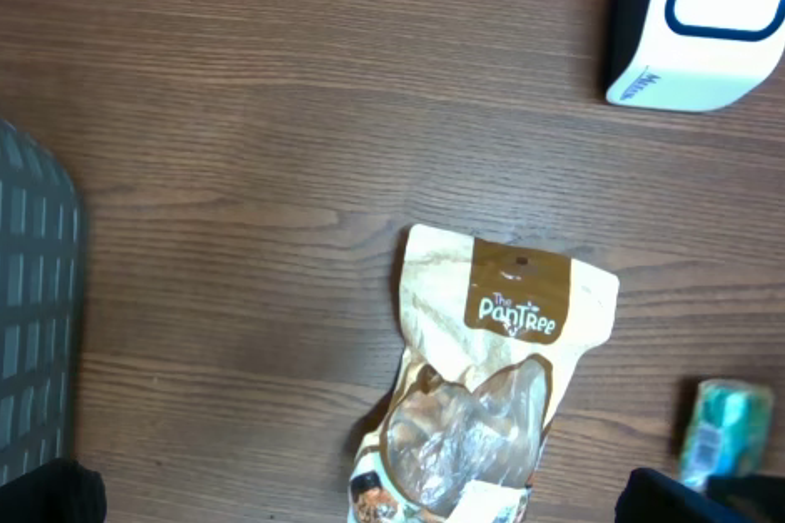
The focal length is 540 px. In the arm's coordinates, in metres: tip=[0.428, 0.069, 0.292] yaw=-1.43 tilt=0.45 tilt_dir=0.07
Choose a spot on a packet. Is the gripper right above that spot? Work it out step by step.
Packet: at (727, 430)
Going straight down, the gripper lands at: (339, 343)
Gap right in the picture ≈ 0.265 m
Gap up in the picture ≈ -0.055 m
Picture right, in the arm's axes = (cos(yaw), sin(yaw)) = (cos(-1.43), sin(-1.43)) = (0.140, -0.990)
Picture up, in the arm's axes = (-sin(yaw), cos(yaw)) = (0.990, 0.140)
Move = gap right × picture right + gap up × picture up = 0.265 × (0.140, -0.990) + (-0.055) × (0.990, 0.140) = (-0.017, -0.270) m
Target = tip + move = (0.428, 0.069) + (-0.017, -0.270) = (0.411, -0.201) m
Distance to move = √((-0.017)² + (-0.270)²) = 0.271 m
Lined up (within 0.02 m)? 0.271 ≥ 0.02, so no
